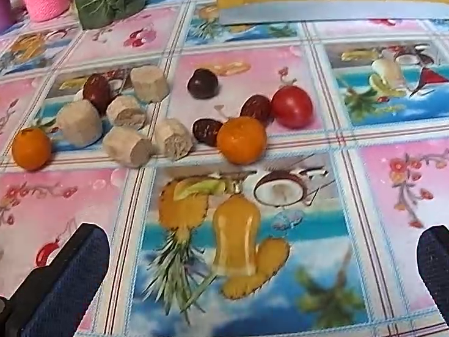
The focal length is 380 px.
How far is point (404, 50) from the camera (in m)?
0.36
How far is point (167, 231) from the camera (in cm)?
21.7
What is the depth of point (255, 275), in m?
0.19
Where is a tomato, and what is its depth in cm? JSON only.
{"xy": [290, 103], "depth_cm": 27.1}
